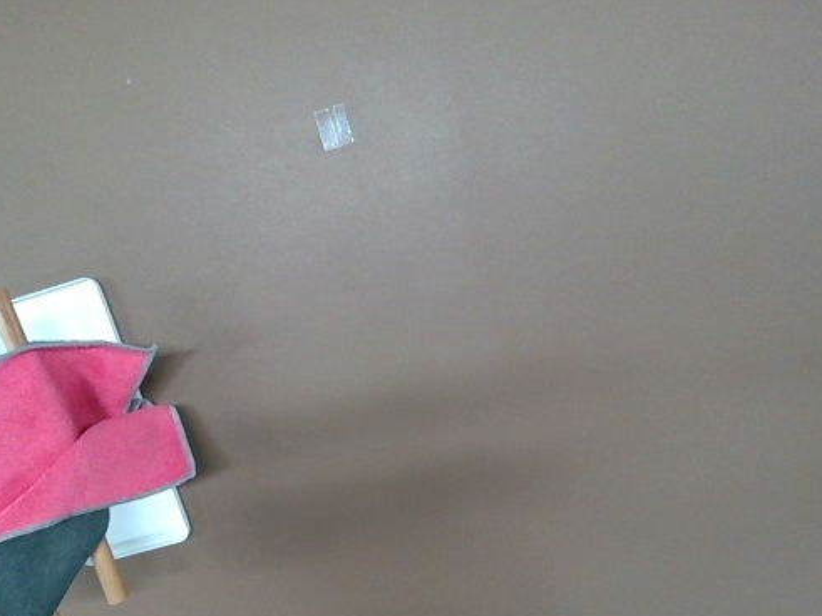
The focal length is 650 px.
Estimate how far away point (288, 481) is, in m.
0.562
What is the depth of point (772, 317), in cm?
52.0
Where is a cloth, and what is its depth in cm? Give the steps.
Position in the image: (47, 441)
Edge pixels: (61, 344), (69, 585)
Size in pixels = sqrt((69 - 61)**2 + (585 - 344)**2) = 241 px
Physical size ~ 17.0 cm
Depth = focal length * physical size / size in pixels = 650 * 17.0 / 241 = 45.9 cm
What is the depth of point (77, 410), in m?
0.473
